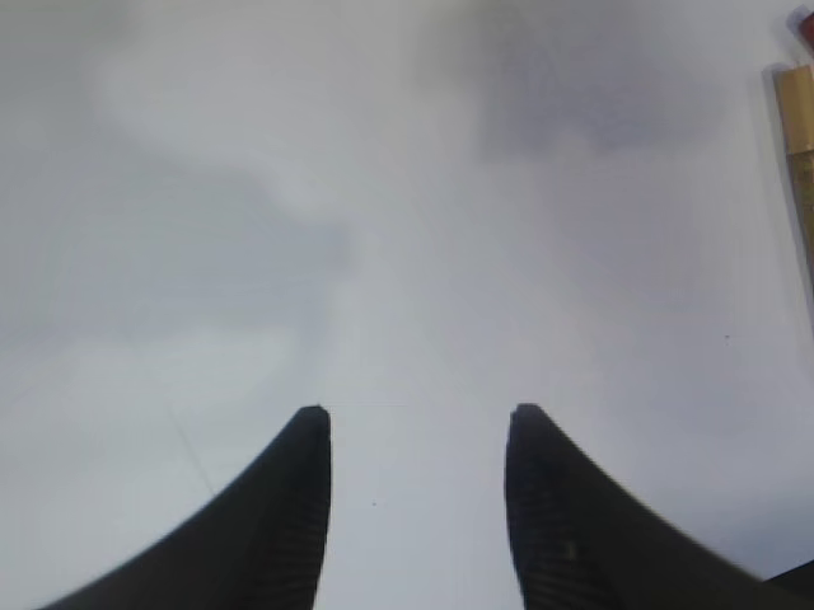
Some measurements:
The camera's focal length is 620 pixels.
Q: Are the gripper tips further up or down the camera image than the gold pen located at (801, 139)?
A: down
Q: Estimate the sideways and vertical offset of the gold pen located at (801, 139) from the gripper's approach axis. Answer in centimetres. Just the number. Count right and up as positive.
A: 15.0, 3.8
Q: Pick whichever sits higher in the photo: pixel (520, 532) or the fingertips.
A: the fingertips
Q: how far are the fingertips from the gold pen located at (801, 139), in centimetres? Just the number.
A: 21.4
